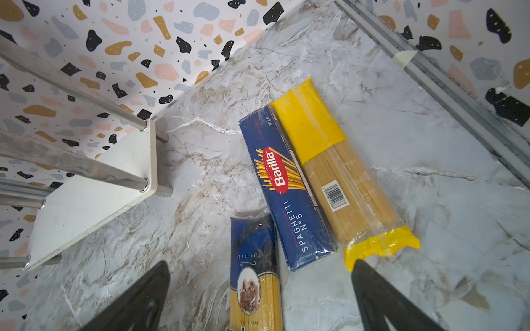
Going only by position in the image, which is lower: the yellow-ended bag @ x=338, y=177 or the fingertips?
The fingertips
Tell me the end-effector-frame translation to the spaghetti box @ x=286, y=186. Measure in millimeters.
Right: 43 mm; down: 72 mm; forward: 180 mm
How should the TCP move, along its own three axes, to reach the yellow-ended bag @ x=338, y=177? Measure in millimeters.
Right: 117 mm; down: 53 mm; forward: 173 mm
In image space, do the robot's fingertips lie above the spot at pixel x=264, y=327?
Yes
